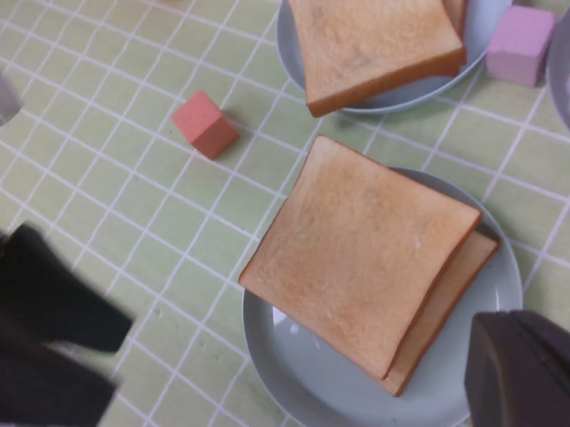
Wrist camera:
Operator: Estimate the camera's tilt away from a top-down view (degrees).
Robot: about 29 deg
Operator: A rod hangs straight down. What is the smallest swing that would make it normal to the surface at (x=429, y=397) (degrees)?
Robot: about 5 deg
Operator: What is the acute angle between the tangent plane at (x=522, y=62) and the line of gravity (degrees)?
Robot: about 6 deg
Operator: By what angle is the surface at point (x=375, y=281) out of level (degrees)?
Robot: about 7 deg
